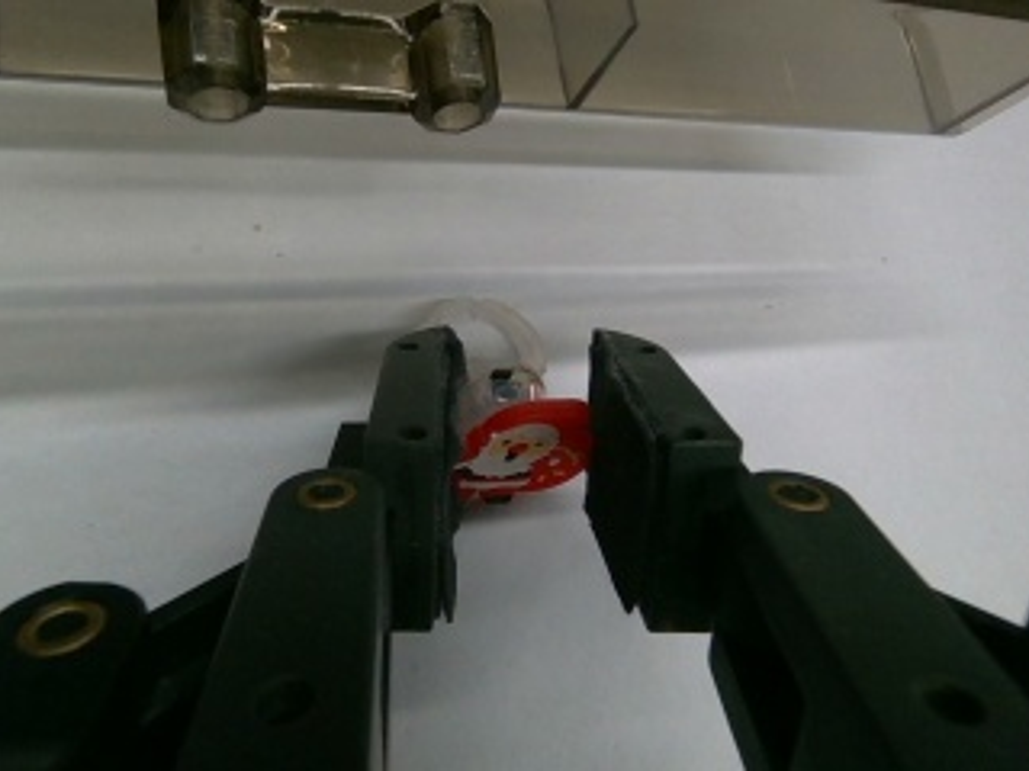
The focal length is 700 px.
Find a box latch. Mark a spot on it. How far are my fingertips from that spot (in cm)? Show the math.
Where the fingertips would meet: at (532, 432), depth ≈ 11.4 cm
Box latch: at (326, 59), depth ≈ 7.2 cm
Ahead = object depth - fingertip depth = 7.2 - 11.4 = -4.2 cm
Right of the fingertips ≈ -2.5 cm
Down from the fingertips ≈ -4.1 cm
Distance = sqrt(ahead^2 + right^2 + down^2) = sqrt((-4.2)^2 + (-2.5)^2 + (-4.1)^2) = 6.4 cm
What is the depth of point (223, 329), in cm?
10.6
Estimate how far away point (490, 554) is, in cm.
10.9
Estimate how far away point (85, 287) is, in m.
0.102
